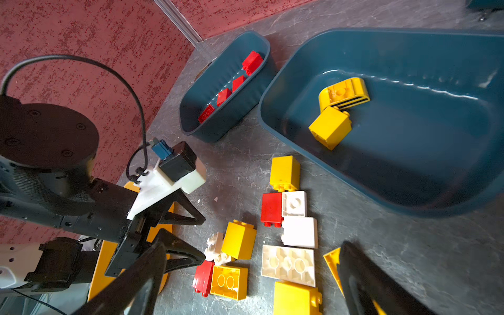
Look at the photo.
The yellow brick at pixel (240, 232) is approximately 4.2 cm in width.
